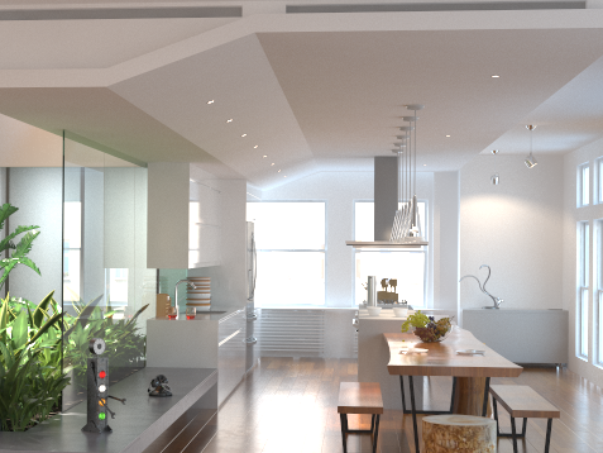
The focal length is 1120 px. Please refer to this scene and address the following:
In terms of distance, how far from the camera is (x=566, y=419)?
9.95 m

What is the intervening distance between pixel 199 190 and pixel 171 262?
96cm

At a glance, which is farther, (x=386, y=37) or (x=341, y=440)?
(x=341, y=440)

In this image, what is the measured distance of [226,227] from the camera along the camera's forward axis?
12.8 m

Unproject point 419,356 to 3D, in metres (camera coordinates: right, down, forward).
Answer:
(0.85, 0.94, 8.18)

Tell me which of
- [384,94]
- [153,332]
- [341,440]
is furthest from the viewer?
[153,332]

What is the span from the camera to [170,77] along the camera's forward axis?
5815 mm

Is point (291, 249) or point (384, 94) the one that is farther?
point (291, 249)

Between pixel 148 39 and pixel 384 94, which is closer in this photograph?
pixel 148 39

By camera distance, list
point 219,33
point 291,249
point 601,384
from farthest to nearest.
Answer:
point 291,249
point 601,384
point 219,33

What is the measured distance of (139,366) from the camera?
33.0ft

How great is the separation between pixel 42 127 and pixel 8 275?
321 cm

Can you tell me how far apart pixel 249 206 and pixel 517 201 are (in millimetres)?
3720

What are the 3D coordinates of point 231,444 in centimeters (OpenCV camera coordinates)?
(-52, 164, 839)

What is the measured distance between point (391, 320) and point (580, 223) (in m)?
4.28

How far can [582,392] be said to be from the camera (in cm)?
1184

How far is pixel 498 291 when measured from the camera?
48.2 ft

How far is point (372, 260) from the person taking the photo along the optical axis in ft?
50.6

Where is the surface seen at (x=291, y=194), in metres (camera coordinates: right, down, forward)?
(-0.14, -0.44, 15.39)

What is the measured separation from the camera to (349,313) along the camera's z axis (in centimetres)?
1532

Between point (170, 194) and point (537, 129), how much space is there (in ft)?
12.7

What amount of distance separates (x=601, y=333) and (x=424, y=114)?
503cm

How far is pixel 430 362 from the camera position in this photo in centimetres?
773
